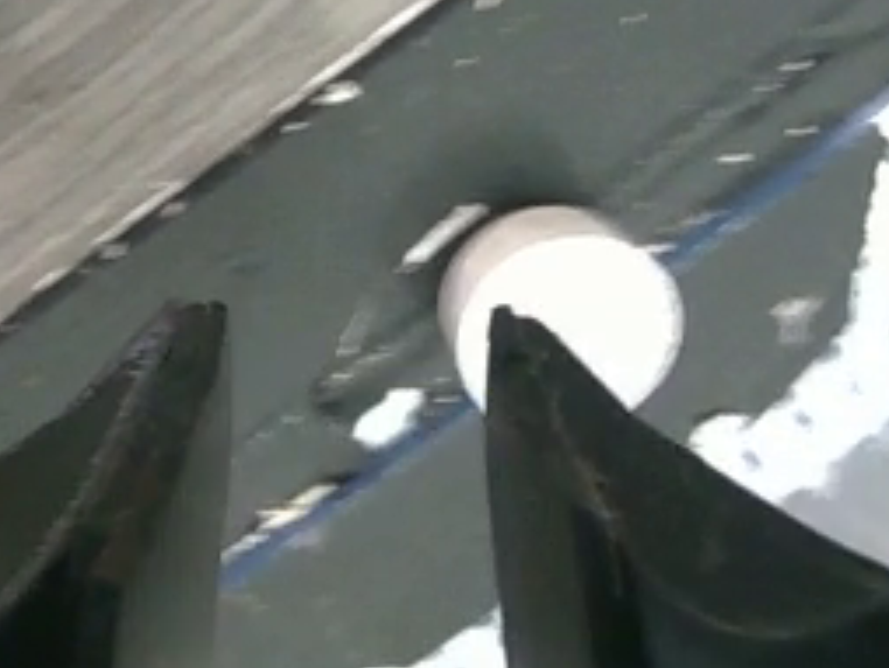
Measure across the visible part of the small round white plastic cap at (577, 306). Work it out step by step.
True size: about 3.6 cm
Edge pixels: (439, 306), (680, 306)
Size in the image = 680 - 439 = 241 px
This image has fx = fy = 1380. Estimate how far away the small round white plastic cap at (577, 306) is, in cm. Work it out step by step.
Depth = focal length * true size / size in the image = 1380 * 3.6 / 241 = 20.6 cm
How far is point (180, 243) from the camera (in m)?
0.187
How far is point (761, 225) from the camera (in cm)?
21.7
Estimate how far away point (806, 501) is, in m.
0.257
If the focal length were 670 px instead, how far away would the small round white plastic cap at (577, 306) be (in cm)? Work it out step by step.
Depth = focal length * true size / size in the image = 670 * 3.6 / 241 = 10.0 cm
